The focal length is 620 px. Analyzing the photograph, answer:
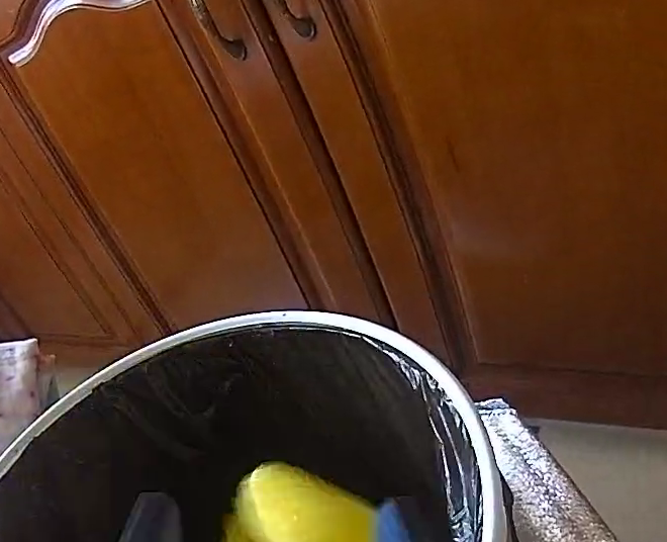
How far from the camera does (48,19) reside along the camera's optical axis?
21.93 inches

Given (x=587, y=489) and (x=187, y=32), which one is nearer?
(x=187, y=32)

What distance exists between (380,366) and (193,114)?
445 millimetres

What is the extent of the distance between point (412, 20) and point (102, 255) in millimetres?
543

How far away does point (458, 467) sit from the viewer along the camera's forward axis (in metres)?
0.161

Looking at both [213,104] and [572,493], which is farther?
[213,104]

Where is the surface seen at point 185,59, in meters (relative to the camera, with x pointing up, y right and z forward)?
(0.196, -0.130, 0.534)

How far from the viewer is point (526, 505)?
401mm

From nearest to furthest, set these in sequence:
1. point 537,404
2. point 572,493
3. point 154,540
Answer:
point 154,540 < point 572,493 < point 537,404

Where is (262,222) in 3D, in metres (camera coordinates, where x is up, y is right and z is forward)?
(0.050, -0.073, 0.638)

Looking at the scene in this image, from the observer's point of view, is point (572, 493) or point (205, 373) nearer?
point (205, 373)

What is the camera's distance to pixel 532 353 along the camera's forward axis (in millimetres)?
600

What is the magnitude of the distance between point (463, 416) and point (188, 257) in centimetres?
60.7

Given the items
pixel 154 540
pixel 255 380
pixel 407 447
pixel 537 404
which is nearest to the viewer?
pixel 154 540

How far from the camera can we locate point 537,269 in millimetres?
535

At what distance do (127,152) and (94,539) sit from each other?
0.505 meters

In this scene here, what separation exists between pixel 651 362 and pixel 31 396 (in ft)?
1.735

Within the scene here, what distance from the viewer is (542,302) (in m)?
0.556

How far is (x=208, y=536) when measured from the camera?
0.239 m

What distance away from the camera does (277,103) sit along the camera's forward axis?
0.529m

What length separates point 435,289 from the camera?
0.602 m

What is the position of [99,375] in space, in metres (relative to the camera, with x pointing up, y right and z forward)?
(-0.041, -0.093, 0.232)

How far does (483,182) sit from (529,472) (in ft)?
0.767
